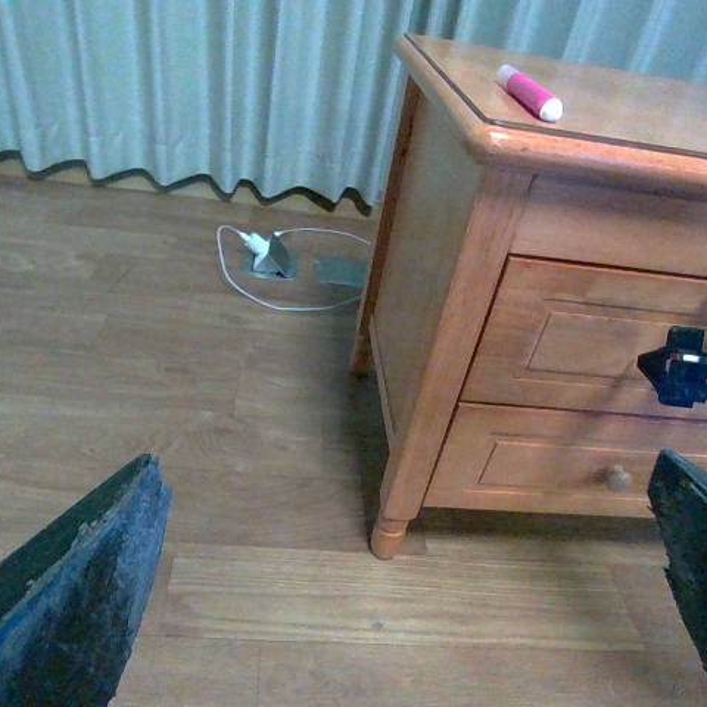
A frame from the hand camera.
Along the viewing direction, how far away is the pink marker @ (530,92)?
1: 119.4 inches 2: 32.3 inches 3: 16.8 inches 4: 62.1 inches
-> 3
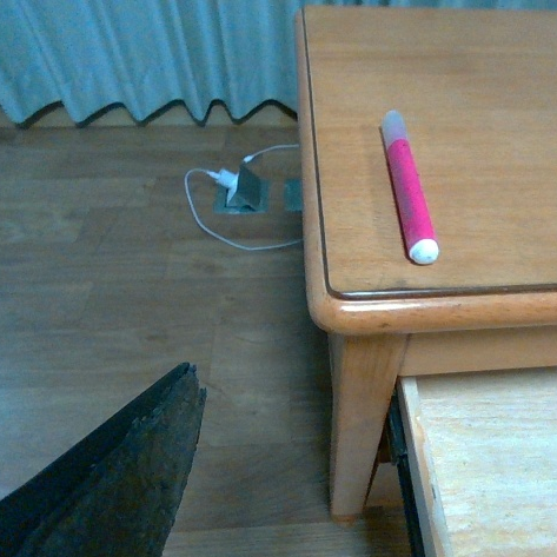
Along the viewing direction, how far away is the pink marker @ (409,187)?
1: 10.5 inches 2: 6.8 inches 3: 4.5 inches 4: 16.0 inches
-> 1
